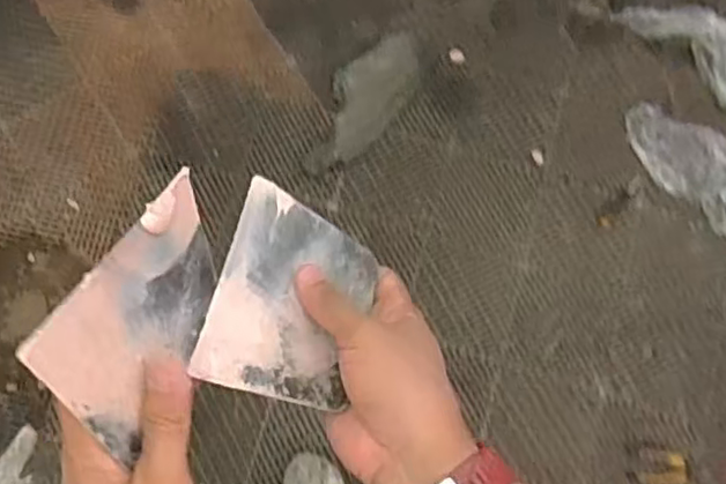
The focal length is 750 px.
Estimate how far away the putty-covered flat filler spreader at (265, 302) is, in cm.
46.0
